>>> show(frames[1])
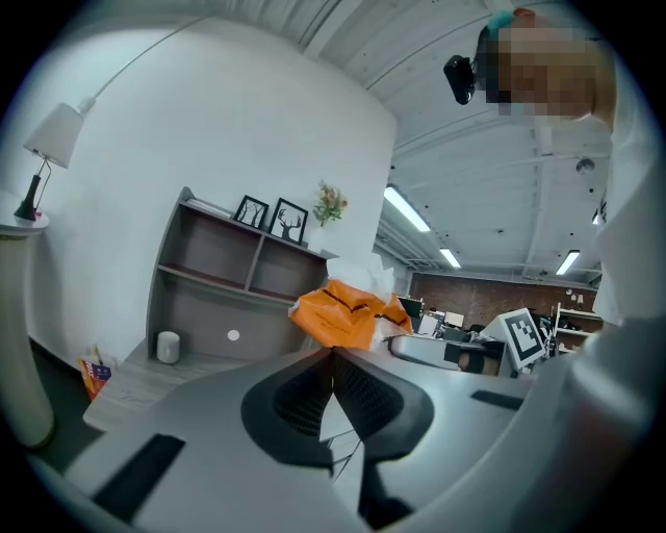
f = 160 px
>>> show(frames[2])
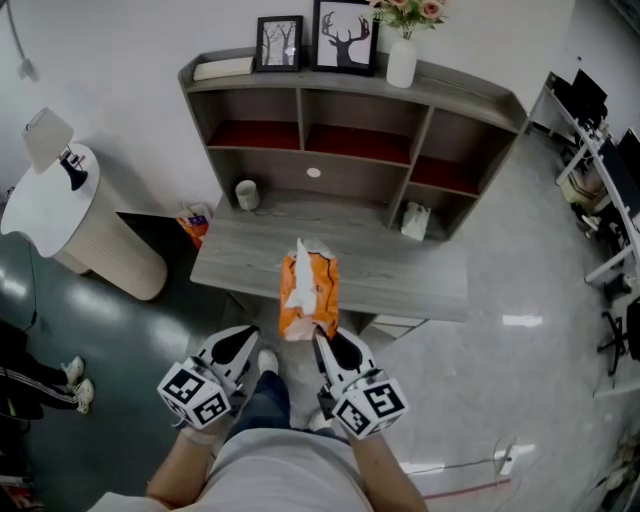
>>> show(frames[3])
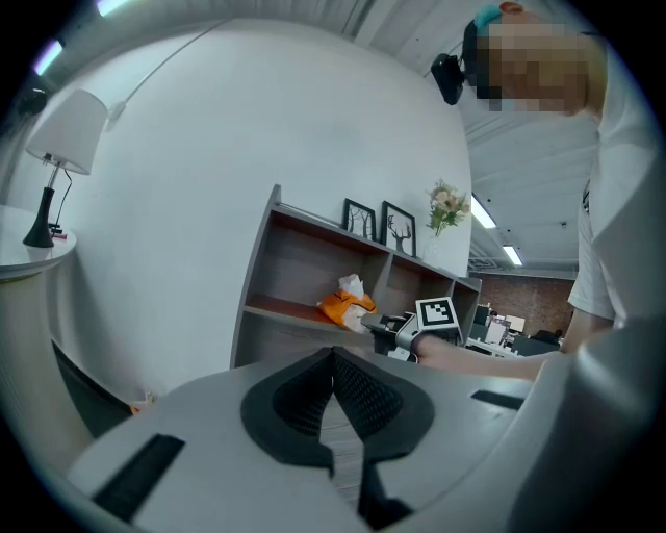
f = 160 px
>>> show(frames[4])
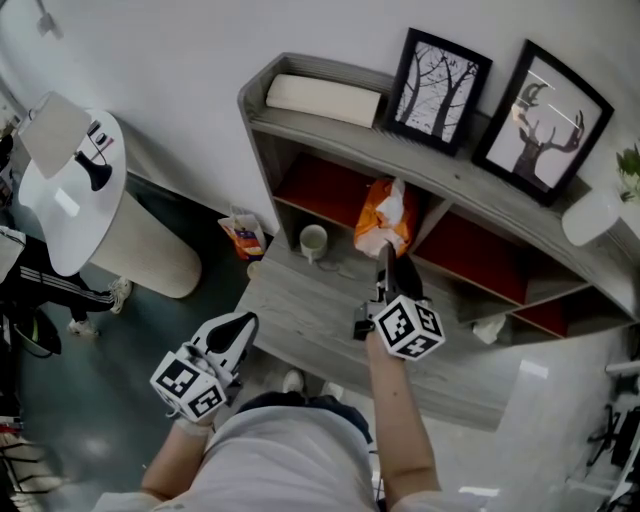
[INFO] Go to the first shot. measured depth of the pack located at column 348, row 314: 17.3 centimetres.
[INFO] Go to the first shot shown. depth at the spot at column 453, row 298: 362.2 centimetres.
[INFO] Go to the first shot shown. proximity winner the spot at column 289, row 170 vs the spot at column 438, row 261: The spot at column 289, row 170.
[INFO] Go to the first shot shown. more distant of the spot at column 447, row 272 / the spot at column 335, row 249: The spot at column 447, row 272.
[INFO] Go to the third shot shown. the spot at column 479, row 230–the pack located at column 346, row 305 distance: 361.7 centimetres.
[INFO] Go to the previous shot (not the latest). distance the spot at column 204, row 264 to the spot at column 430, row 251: 74.6 centimetres.
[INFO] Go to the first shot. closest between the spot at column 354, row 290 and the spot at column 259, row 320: The spot at column 354, row 290.
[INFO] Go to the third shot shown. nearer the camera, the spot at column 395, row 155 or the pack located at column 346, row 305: The pack located at column 346, row 305.
